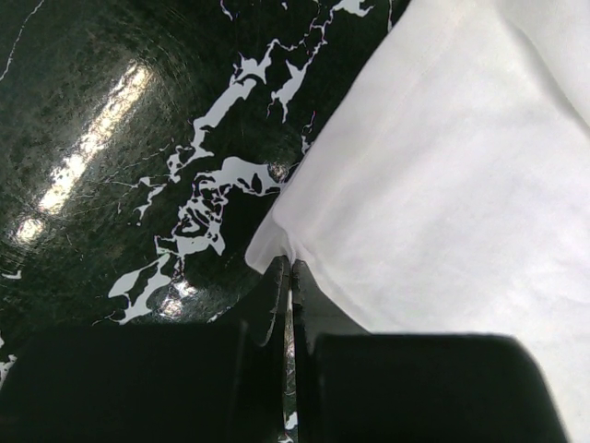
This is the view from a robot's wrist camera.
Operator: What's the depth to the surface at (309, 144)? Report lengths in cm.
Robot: About 15 centimeters
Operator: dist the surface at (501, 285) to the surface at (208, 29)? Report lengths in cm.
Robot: About 19 centimeters
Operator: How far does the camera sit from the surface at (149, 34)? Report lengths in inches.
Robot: About 5 inches
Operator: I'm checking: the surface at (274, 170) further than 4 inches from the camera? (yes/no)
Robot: Yes
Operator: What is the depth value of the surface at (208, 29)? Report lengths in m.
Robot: About 0.13 meters
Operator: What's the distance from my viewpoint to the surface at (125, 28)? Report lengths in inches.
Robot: About 5 inches
